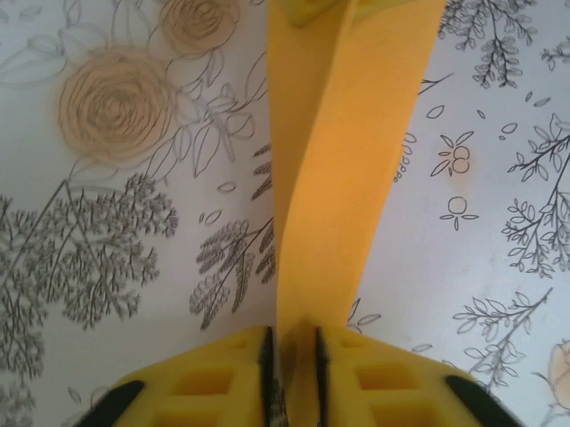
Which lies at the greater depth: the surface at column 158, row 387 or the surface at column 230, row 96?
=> The surface at column 230, row 96
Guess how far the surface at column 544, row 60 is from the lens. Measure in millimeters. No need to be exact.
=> 112 millimeters
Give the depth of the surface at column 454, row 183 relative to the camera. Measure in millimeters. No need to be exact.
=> 107 millimeters
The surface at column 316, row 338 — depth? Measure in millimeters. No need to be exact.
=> 86 millimeters
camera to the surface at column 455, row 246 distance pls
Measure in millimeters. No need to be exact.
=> 104 millimeters
